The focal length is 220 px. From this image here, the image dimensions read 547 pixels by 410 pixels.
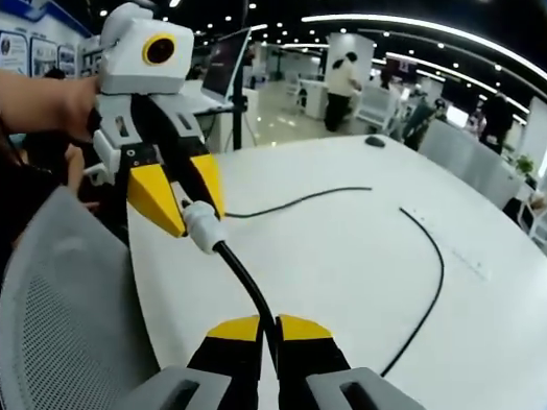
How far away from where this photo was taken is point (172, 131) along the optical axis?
0.145 metres

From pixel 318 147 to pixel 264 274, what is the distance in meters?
0.575

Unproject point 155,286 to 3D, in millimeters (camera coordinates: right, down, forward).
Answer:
(-170, 118, 271)

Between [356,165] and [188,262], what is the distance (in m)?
0.583

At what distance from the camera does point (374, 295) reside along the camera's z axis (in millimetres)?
292

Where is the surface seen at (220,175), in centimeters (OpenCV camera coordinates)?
(-13.1, -7.3, 53.8)

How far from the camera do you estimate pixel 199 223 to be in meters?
0.114

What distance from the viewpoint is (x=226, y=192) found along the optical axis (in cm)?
48.0

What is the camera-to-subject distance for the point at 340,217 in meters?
0.445

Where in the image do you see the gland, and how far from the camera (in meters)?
(201, 225), 0.114 meters

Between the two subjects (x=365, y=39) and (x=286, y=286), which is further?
(x=365, y=39)

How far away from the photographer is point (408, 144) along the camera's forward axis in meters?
2.327

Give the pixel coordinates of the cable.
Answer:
(246, 279)

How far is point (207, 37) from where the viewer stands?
14.276 ft

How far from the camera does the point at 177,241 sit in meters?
0.349

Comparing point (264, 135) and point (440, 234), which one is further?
point (264, 135)

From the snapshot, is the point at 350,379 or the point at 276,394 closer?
the point at 350,379

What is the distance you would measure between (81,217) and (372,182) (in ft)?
2.215

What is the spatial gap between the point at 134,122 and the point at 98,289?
22.5 cm
